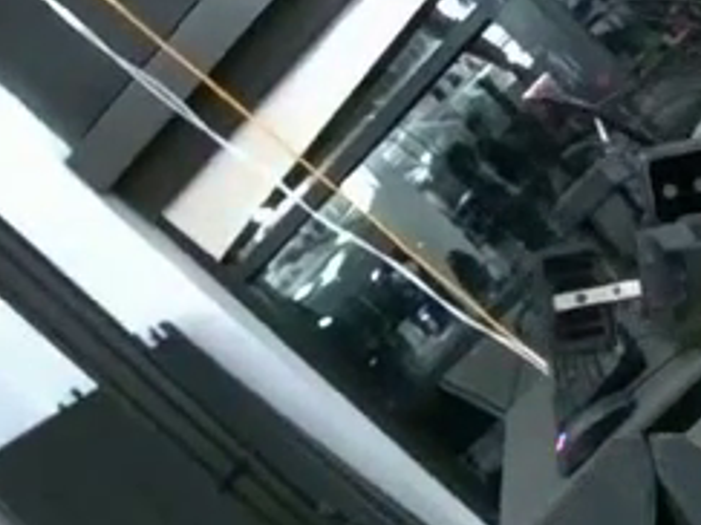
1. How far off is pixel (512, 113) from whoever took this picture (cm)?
376.4 cm or so.
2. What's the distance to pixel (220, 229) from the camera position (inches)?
Close to 164.0 in.
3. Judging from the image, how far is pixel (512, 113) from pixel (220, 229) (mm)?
It's about 1322 mm.
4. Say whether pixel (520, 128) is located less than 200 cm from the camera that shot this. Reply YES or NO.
NO.
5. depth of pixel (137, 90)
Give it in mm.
Its depth is about 4041 mm.
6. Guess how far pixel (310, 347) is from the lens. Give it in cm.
I'd estimate 413.6 cm.
